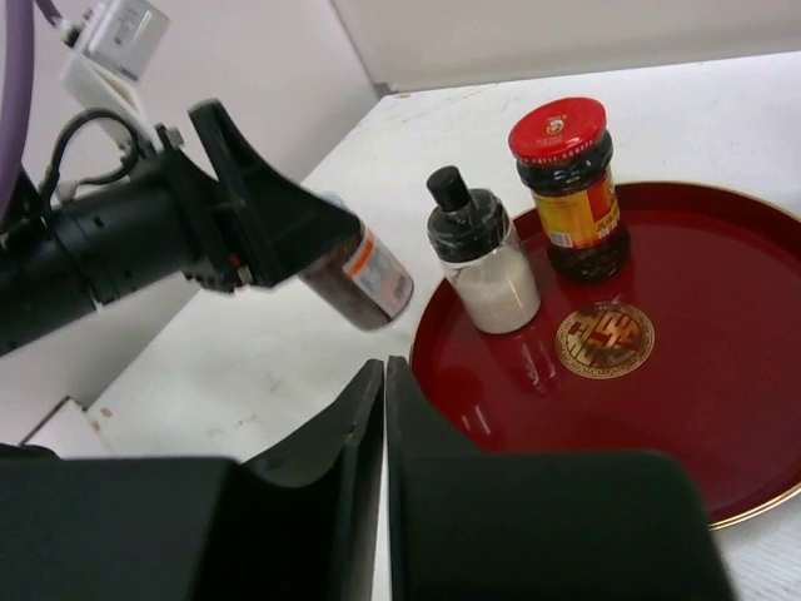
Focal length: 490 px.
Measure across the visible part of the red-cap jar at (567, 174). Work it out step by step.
Physical size ~ 14.2 cm
Edges: (551, 103), (592, 282)
Apparent size = sqrt((592 - 551)**2 + (282 - 103)**2) = 184 px
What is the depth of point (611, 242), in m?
0.379
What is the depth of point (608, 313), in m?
0.380
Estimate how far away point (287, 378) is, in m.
0.508
